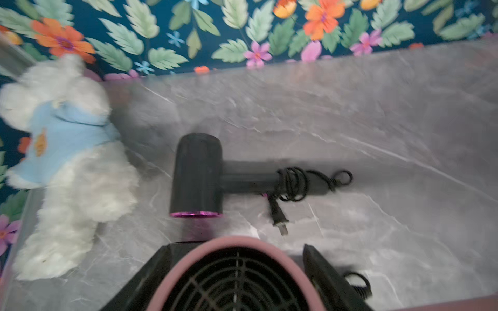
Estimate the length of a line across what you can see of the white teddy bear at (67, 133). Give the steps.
True size ~ 29.3 cm
Edges: (61, 57), (79, 262)
Apparent size = sqrt((79 - 61)**2 + (262 - 57)**2) = 206 px
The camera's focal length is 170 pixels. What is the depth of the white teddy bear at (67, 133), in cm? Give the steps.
Depth = focal length * true size / apparent size = 170 * 29.3 / 206 = 24.2 cm
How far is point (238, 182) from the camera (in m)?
0.260
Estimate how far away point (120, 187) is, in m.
0.185
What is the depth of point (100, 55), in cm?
35.3
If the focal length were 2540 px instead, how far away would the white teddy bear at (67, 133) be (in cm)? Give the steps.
Depth = focal length * true size / apparent size = 2540 * 29.3 / 206 = 361.3 cm
